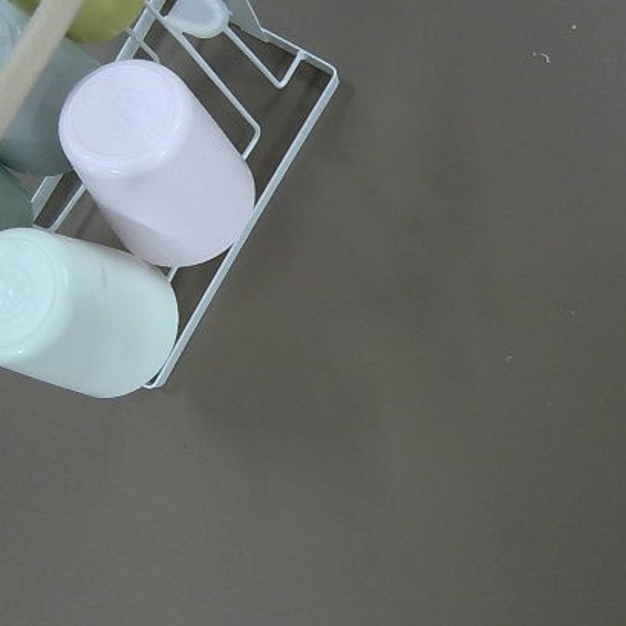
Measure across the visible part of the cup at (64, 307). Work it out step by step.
Physical size: about 6.0 cm
Opposite edges: (43, 379), (85, 242)
Size in pixels = sqrt((85 - 43)^2 + (379 - 242)^2) = 143 px
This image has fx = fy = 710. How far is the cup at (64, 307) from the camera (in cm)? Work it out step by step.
Distance = focal length * physical size / size in pixels = 710 * 6.0 / 143 = 29.8 cm
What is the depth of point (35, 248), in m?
0.28
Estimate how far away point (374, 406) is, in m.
0.42
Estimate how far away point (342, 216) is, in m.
0.44
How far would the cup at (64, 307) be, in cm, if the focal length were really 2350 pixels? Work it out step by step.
Distance = focal length * physical size / size in pixels = 2350 * 6.0 / 143 = 98.6 cm
